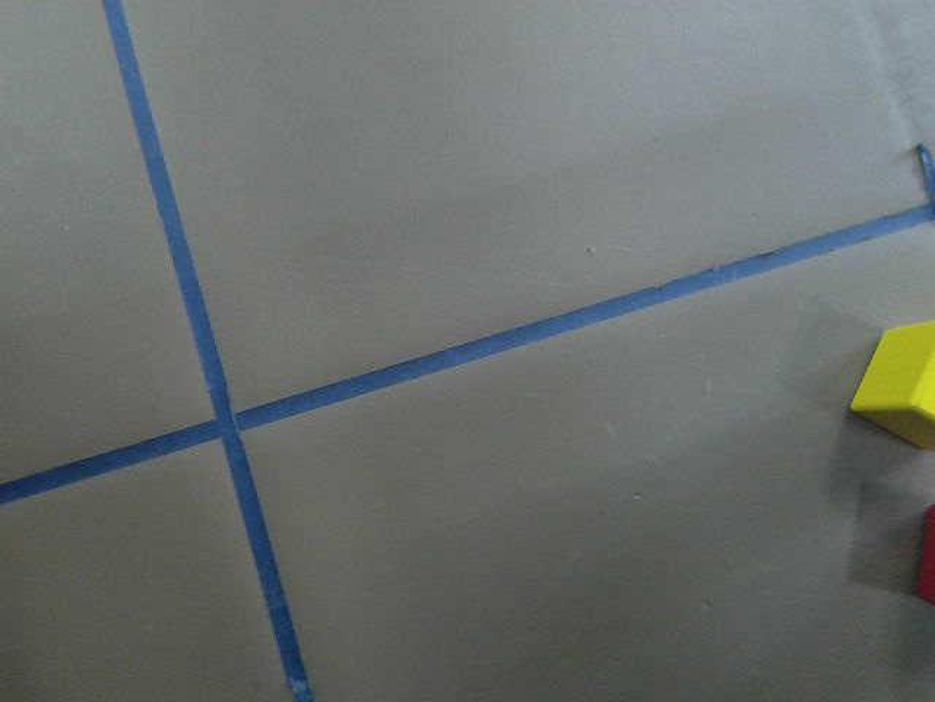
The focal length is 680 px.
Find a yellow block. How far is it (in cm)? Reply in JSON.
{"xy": [894, 398], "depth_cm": 32.5}
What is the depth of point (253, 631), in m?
0.335
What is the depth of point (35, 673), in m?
0.328
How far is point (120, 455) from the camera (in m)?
0.340
